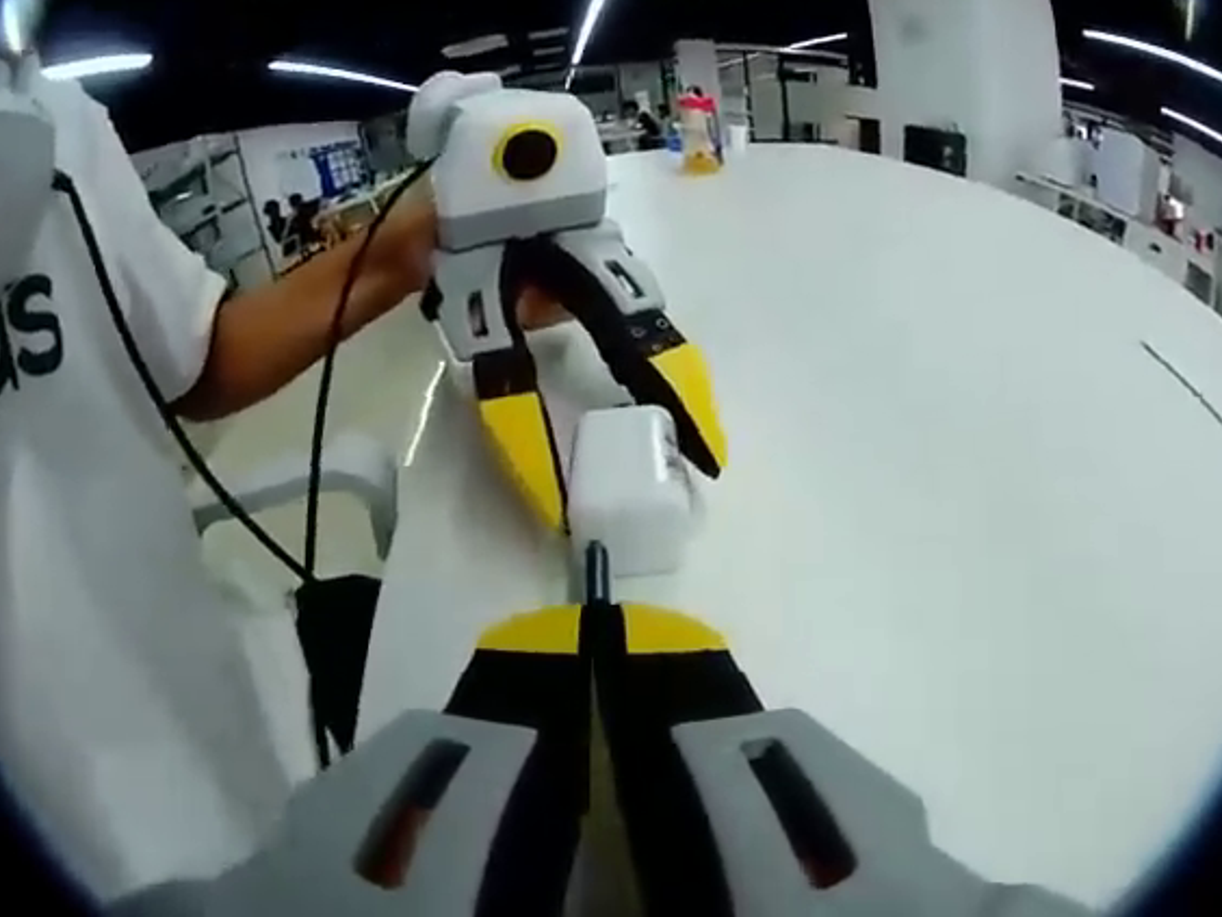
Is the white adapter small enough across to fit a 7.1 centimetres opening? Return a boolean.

true

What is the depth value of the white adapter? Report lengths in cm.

about 13.6 centimetres

